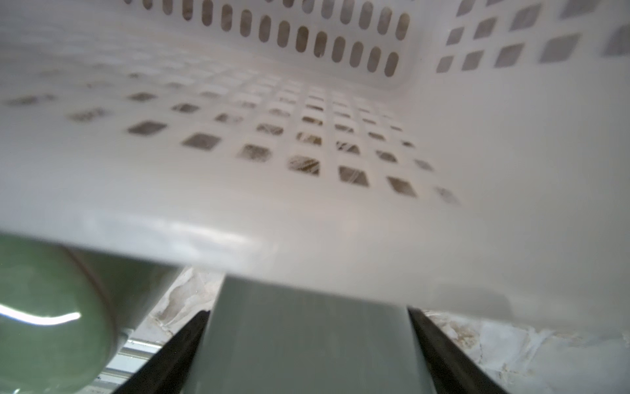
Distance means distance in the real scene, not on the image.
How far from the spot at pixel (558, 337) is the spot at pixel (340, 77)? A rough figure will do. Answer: Straight-line distance, the spot at pixel (340, 77) to the spot at pixel (558, 337): 10 inches.
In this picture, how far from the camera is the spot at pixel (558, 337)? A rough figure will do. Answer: From the look of it, the spot at pixel (558, 337) is 7 inches from the camera.
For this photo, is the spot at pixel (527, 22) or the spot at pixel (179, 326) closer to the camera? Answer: In this photo, of the spot at pixel (527, 22) and the spot at pixel (179, 326), the one closer to the camera is the spot at pixel (527, 22).
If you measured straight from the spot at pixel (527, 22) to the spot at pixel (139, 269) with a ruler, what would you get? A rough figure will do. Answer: The vector from the spot at pixel (527, 22) to the spot at pixel (139, 269) has a length of 6 inches.
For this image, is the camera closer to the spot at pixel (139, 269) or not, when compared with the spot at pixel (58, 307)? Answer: No
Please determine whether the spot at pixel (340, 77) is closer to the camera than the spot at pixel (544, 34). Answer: No
